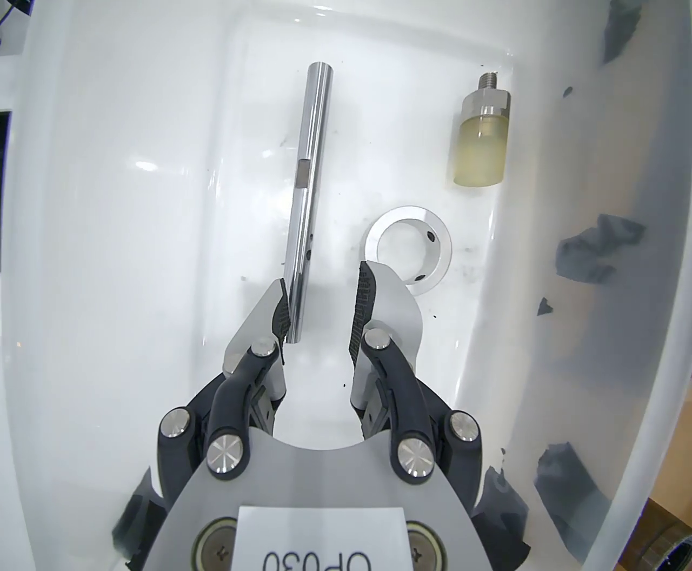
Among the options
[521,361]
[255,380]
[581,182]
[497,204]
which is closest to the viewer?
[255,380]

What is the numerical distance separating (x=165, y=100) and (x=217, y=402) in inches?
6.48

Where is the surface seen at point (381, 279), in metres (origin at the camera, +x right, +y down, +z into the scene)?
(0.019, 0.001, 0.107)

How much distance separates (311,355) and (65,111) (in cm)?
20.4

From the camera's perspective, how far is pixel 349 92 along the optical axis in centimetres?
14.4

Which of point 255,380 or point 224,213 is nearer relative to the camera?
point 255,380

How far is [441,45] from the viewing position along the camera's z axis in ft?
0.470

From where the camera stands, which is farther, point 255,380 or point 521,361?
point 521,361

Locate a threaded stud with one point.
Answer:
[481, 141]

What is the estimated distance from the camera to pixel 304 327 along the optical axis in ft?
0.515

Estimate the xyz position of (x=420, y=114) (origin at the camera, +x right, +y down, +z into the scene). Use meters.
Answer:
(0.050, -0.096, 0.147)

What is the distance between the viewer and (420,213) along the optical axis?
0.147 meters

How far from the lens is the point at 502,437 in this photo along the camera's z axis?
139 mm

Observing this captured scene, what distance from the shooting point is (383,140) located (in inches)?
5.82

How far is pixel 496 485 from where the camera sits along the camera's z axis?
0.136m

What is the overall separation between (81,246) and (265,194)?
0.365ft

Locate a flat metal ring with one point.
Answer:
(407, 247)

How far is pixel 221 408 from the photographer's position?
67 millimetres

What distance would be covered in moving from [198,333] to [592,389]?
0.642 ft

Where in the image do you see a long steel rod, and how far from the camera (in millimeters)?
(308, 178), 143 millimeters
